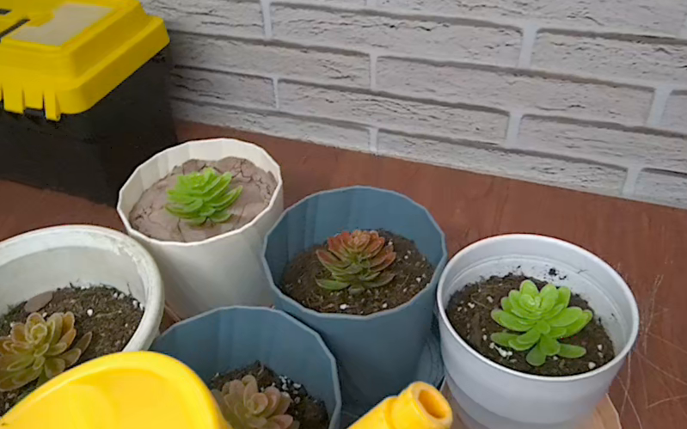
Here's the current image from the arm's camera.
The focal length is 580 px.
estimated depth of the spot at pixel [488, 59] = 668 mm.
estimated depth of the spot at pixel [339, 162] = 773 mm.
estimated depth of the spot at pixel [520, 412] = 368 mm.
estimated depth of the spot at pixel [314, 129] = 793 mm.
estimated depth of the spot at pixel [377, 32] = 694 mm.
